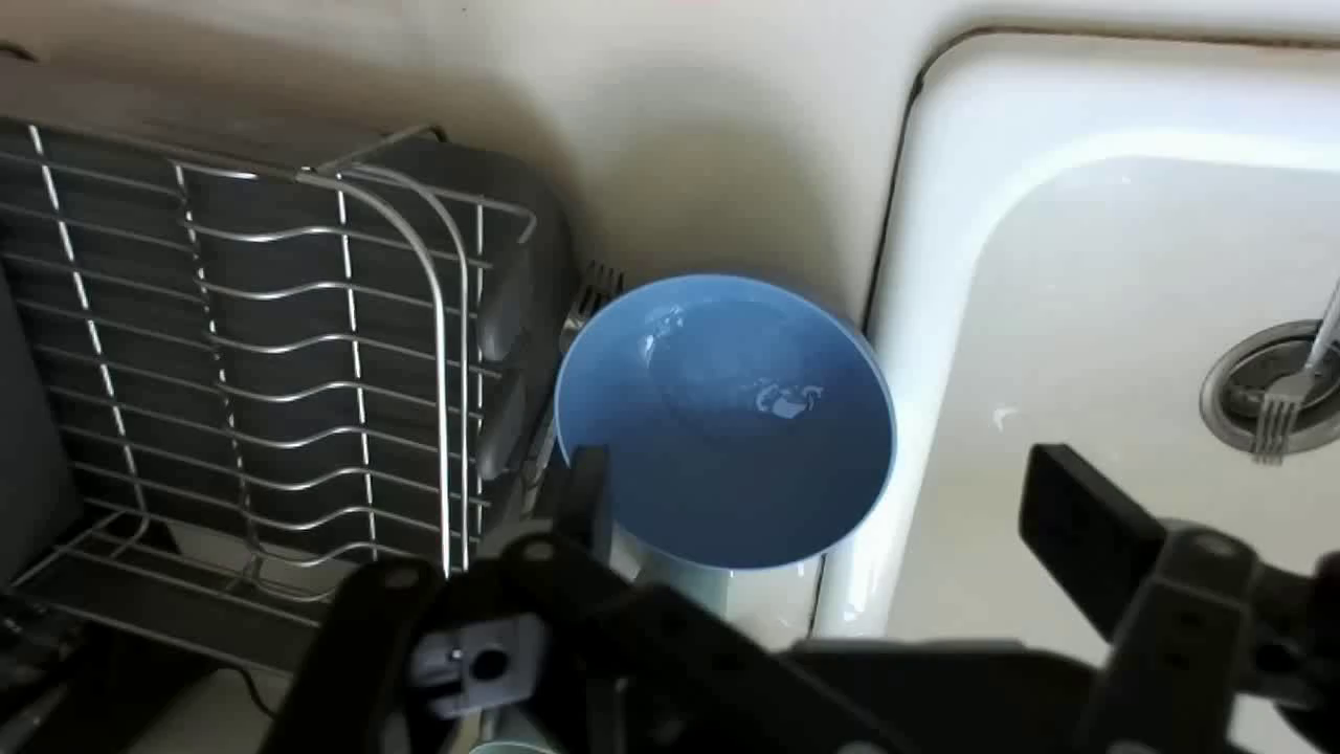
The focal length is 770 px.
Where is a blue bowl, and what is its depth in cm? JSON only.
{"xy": [732, 419], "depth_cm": 44.7}
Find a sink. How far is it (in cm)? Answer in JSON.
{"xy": [1098, 293], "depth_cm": 55.2}
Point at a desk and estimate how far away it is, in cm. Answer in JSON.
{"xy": [711, 189], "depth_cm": 38.6}
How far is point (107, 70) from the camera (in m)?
0.425
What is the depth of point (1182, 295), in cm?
54.5
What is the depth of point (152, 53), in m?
0.415
